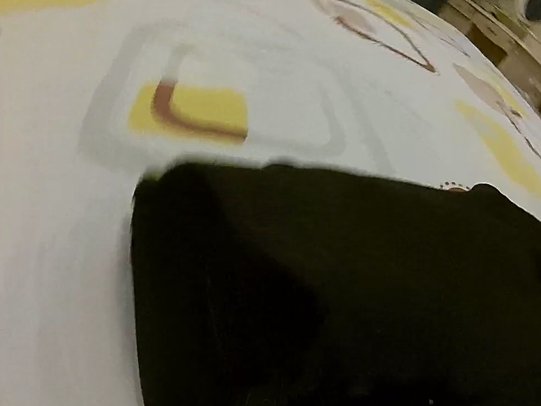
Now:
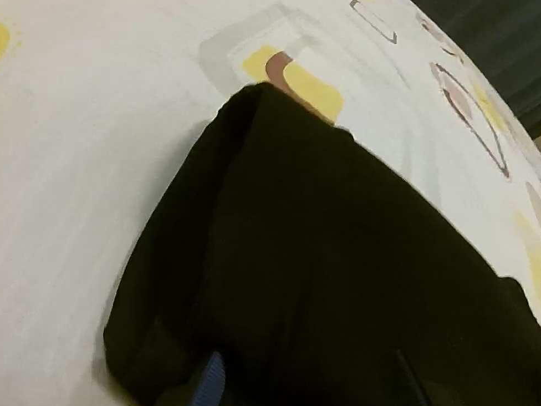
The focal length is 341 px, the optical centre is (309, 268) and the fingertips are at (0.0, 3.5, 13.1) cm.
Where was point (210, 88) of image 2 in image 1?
[112, 176]
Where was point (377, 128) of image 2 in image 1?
[291, 105]
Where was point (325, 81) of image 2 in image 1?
[218, 87]
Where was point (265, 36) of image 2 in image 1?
[137, 75]
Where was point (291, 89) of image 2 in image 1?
[187, 116]
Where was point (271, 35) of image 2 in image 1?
[142, 70]
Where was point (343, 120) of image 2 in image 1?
[255, 118]
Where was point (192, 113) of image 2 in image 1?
[110, 217]
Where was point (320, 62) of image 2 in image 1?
[203, 69]
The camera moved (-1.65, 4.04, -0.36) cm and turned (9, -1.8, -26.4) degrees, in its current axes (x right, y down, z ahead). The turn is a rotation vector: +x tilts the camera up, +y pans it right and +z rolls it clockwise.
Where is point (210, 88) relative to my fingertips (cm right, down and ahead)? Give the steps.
Match in image 1: (112, 176)
Lens distortion: noticeable, but triangulation still works here
With the camera's turn undone = (112, 176) rotated by (-9, 1.8, 26.4) degrees = (180, 161)
Disparity in y = 161 - 88 = 73 px
Pixels from centre = 161 - 268 = -107 px
Depth = (focal length * move down - pixels from centre * move ahead) / disparity = (341 * 4.04 - (-107) * (-0.36)) / 73 = (1377.64 - 38.52) / 73 = 1339.12 / 73 = 18.3 cm
Right of the camera ≈ -6.1 cm
Down from the camera ≈ -11.0 cm
Offset = (right, down, depth) - fingertips = (-6.1, -11.0, 18.3) - (0.0, 3.5, 13.1) = (-6.1, -14.5, 5.2) cm
Between the fingers? no
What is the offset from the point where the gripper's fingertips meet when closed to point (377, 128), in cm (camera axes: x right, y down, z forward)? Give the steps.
Match in image 1: (291, 105)
Lens distortion: noticeable, but triangulation still works here
With the camera's turn undone = (291, 105) rotated by (-9, 1.8, 26.4) degrees = (361, 175)
Disparity in y = 175 - 128 = 47 px
Pixels from centre = 175 - 268 = -93 px
Depth = (focal length * move down - pixels from centre * move ahead) / disparity = (341 * 4.04 - (-93) * (-0.36)) / 47 = (1377.64 - 33.48) / 47 = 1344.16 / 47 = 28.6 cm
Right of the camera ≈ 6.2 cm
Down from the camera ≈ -12.7 cm
Offset = (right, down, depth) - fingertips = (6.2, -12.7, 28.6) - (0.0, 3.5, 13.1) = (6.2, -16.2, 15.5) cm
Between the fingers? no
